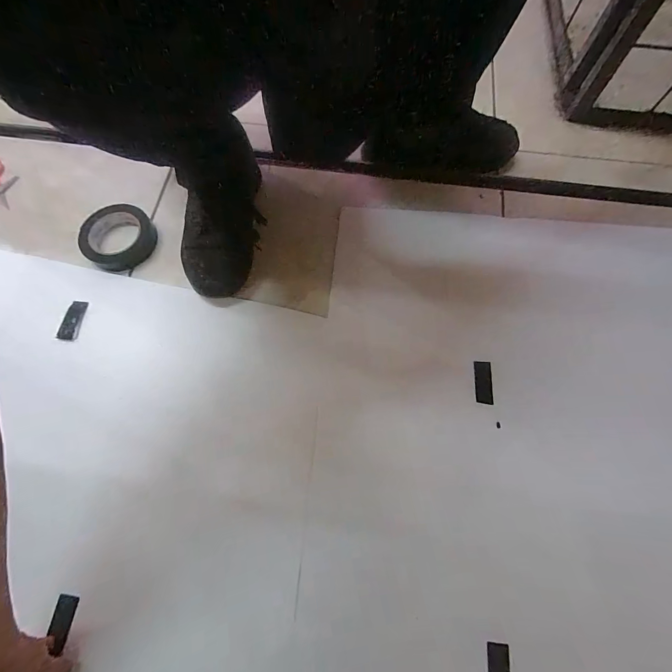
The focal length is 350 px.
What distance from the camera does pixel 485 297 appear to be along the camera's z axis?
54.6 cm

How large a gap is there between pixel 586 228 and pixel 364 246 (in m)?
0.42

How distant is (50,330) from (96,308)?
6.7 centimetres

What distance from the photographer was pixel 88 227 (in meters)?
0.57

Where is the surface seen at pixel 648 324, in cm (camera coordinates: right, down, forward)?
(54.8, -2.0, 61.2)

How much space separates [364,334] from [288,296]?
0.13 meters

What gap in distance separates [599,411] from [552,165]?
1.647ft

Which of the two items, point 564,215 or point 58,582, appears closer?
point 58,582

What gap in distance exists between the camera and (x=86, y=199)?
633mm

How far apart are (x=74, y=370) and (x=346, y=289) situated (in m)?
0.42

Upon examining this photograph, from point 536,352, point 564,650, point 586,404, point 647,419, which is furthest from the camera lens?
point 536,352

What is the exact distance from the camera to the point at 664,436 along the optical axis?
0.51 meters

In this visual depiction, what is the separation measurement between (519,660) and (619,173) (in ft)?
2.78

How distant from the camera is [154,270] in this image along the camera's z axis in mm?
580

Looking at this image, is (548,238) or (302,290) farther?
(548,238)

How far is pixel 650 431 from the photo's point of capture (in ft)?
1.71

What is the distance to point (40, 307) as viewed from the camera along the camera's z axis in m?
0.50

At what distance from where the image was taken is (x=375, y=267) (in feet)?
1.86

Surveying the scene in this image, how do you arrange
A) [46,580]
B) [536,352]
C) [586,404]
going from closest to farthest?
[46,580]
[586,404]
[536,352]

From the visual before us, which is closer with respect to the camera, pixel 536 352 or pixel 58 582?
pixel 58 582

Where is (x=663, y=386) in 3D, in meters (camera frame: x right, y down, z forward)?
(0.493, 0.076, 0.526)

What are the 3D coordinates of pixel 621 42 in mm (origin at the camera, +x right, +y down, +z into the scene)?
(503, -516, 614)

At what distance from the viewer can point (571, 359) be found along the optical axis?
65.2cm
